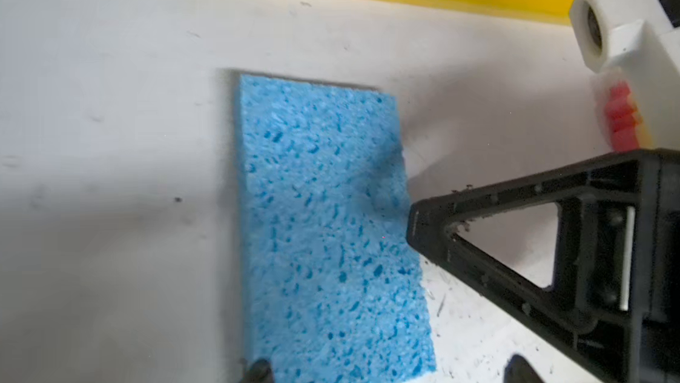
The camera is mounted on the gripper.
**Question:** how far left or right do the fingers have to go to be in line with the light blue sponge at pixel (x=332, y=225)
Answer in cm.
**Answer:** 2.3 cm left.

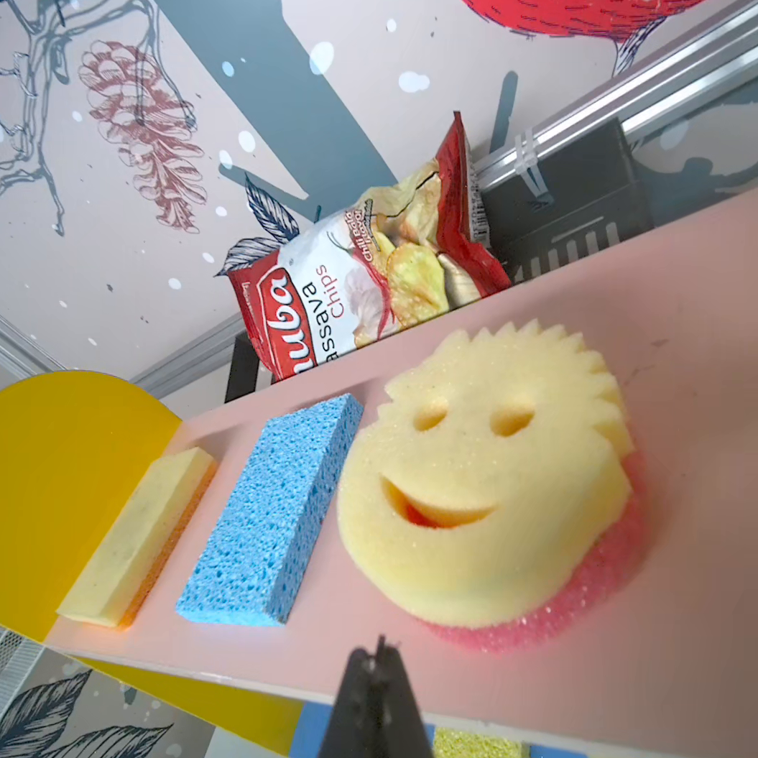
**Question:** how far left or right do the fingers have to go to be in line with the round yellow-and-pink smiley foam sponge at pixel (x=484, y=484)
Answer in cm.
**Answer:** 3.2 cm right.

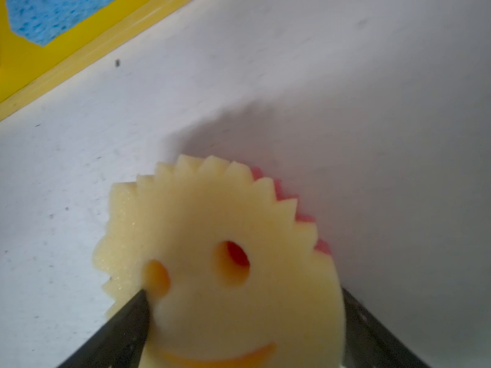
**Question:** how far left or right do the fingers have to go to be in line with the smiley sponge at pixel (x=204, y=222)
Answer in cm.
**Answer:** 1.5 cm left.

